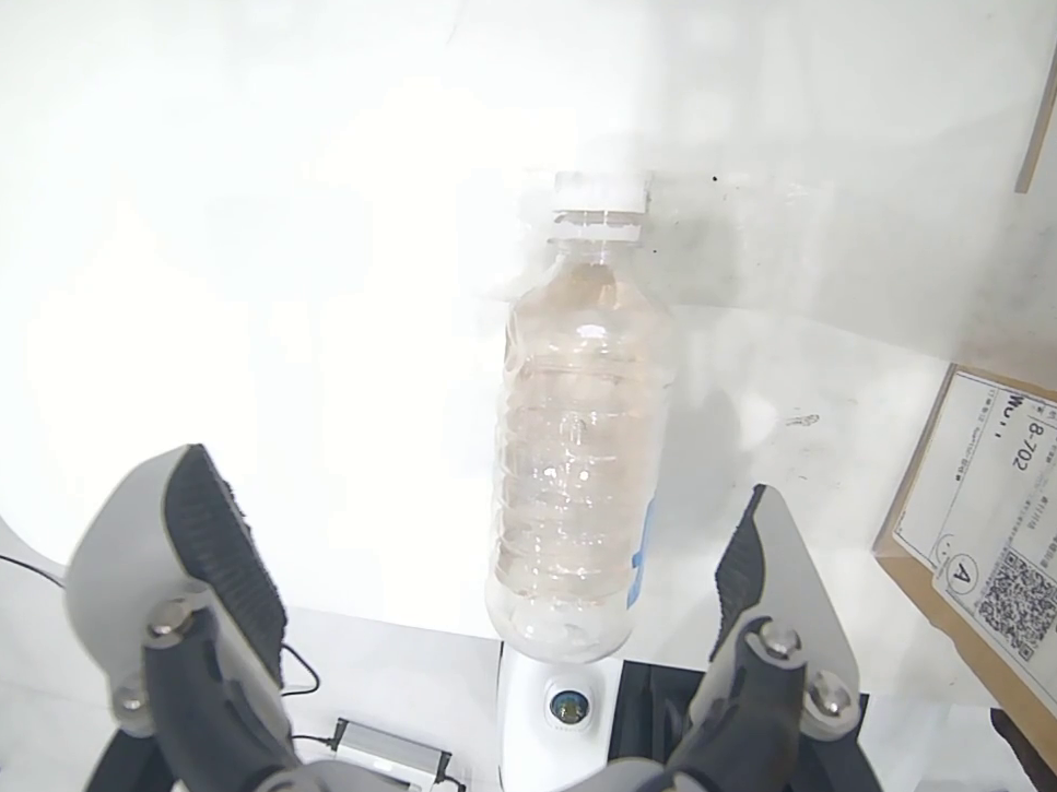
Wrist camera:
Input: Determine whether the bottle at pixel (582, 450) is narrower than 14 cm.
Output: Yep.
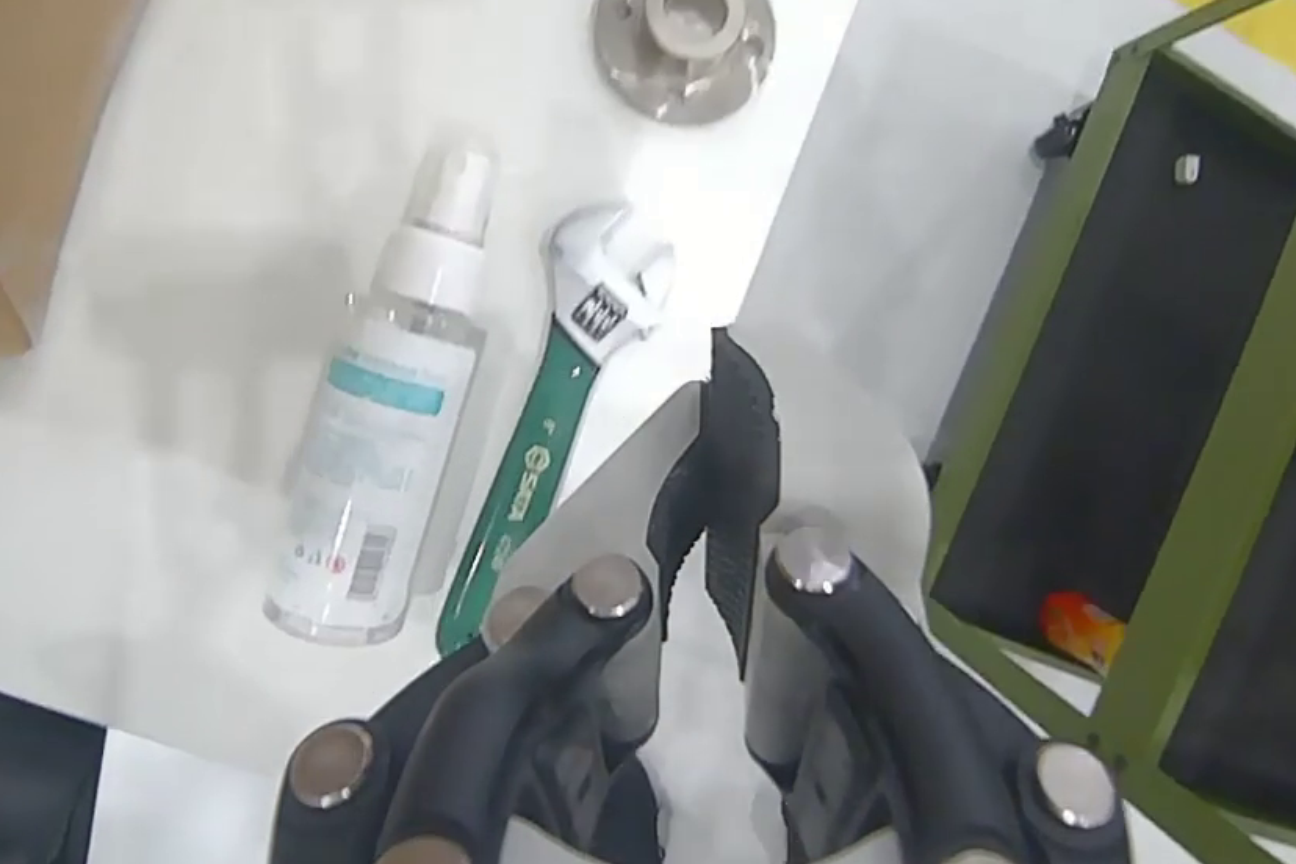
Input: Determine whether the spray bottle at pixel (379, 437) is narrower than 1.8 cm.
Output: Nope.
